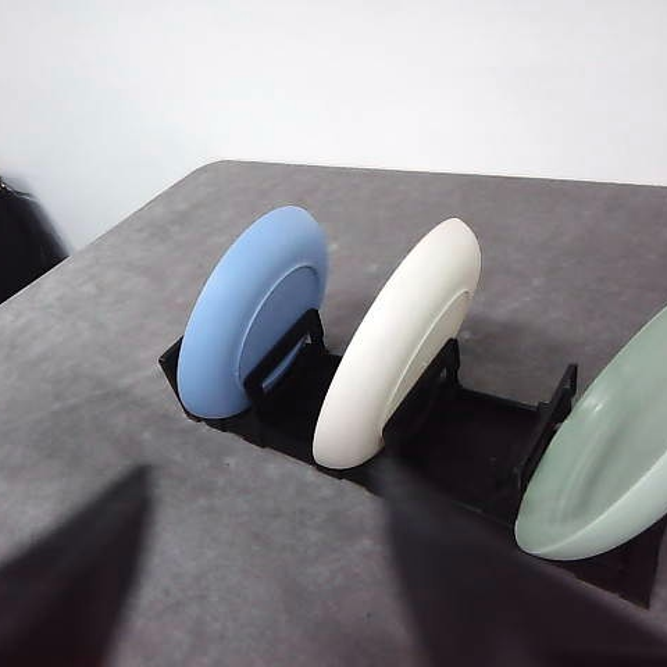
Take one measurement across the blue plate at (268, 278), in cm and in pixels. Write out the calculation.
Real size ~ 18.4 cm
Edge pixels: (183, 404), (314, 220)
Size in the image = sqrt((314 - 183)**2 + (404 - 220)**2) = 226 px
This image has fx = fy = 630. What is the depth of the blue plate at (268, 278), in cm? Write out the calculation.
Depth = focal length * real size / size in the image = 630 * 18.4 / 226 = 51.3 cm
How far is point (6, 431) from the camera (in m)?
0.69
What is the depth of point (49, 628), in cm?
7.6
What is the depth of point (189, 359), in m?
0.47
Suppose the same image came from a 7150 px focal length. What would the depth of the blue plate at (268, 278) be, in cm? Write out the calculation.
Depth = focal length * real size / size in the image = 7150 * 18.4 / 226 = 582.1 cm
